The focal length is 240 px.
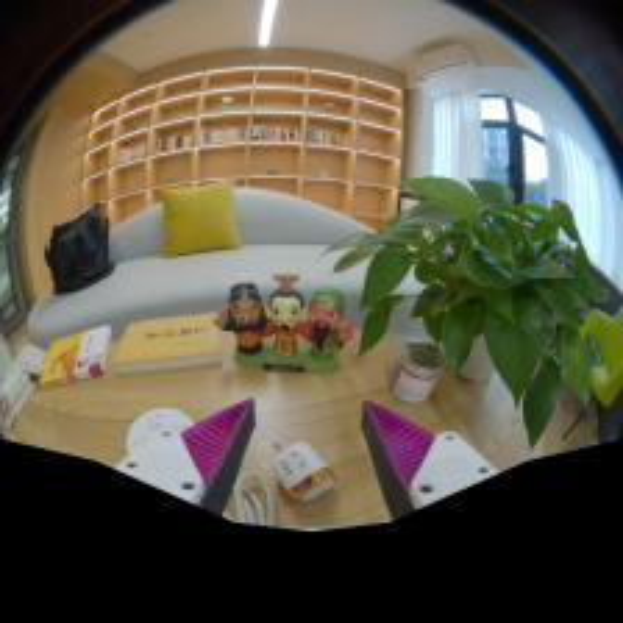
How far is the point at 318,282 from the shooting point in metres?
0.807

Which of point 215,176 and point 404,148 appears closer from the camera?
point 215,176

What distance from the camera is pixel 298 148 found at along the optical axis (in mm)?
2167

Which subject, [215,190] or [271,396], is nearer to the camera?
[271,396]

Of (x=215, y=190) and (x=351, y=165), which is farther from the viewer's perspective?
(x=351, y=165)

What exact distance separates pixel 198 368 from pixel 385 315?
0.299 meters

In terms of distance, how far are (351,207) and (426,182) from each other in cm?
254.7

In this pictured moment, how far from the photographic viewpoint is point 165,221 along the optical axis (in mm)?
991

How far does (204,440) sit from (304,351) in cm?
30.1

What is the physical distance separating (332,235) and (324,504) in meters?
1.246

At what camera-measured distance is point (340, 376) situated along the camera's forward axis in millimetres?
368

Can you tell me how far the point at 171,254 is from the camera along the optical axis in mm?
1014

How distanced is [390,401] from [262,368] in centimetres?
20.1

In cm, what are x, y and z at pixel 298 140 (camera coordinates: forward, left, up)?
(209.1, 13.5, 178.4)

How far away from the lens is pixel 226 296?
29.88 inches

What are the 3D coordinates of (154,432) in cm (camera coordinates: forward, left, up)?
(20.9, 18.2, -14.1)

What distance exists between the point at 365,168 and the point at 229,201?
2.043 m

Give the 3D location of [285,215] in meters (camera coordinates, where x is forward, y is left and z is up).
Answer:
(1.210, 0.141, 0.500)

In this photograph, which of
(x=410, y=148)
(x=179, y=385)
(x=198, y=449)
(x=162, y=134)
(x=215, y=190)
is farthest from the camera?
(x=410, y=148)

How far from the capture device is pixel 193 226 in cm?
101.2

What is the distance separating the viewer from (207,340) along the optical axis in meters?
0.381

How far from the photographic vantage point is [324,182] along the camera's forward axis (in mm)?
2433

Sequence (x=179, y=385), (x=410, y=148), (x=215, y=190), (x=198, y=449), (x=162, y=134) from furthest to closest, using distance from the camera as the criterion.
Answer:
1. (x=410, y=148)
2. (x=162, y=134)
3. (x=215, y=190)
4. (x=179, y=385)
5. (x=198, y=449)
